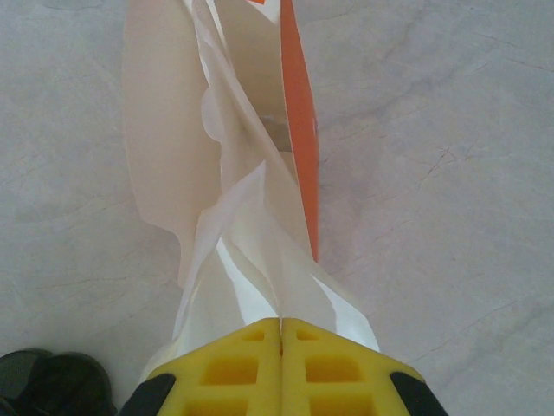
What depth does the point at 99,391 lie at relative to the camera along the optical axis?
0.628 feet

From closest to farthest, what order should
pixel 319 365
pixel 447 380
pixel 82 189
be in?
pixel 319 365, pixel 447 380, pixel 82 189

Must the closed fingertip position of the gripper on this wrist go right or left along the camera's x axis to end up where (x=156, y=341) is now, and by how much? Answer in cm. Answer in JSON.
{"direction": "left", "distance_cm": 7.2}

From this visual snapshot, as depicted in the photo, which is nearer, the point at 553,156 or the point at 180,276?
the point at 180,276

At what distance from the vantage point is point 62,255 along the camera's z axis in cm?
21.5

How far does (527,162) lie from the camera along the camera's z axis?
0.750 feet

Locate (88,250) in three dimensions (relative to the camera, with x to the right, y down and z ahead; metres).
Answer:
(-0.117, 0.027, 0.216)

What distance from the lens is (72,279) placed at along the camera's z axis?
21.2 centimetres

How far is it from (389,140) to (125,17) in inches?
8.40

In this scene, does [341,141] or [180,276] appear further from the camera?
[341,141]

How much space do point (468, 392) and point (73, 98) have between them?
0.319 meters

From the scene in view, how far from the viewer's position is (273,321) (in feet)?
0.284

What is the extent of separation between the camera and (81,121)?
0.235m

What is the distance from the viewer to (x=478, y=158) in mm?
229

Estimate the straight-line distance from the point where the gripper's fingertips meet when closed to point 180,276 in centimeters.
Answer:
12.5

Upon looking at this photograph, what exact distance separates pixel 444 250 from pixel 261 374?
189 mm

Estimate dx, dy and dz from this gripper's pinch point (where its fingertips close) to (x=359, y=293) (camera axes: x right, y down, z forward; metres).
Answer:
(0.052, 0.017, 0.117)

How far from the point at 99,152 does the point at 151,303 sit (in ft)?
0.353

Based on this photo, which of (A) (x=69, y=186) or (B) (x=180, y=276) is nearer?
(B) (x=180, y=276)

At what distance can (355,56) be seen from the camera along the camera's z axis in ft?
0.805

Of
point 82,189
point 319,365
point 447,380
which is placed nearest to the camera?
point 319,365

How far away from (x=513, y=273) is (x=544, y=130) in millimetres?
104

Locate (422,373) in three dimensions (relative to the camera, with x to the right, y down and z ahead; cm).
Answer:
(8.9, 9.7, 20.0)

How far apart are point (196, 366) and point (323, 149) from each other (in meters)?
0.185

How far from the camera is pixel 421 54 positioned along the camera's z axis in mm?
246

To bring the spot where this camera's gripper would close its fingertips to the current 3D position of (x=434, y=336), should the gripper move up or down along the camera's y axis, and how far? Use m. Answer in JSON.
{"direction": "down", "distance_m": 0.042}

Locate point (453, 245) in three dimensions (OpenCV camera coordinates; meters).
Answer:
(0.115, 0.023, 0.216)
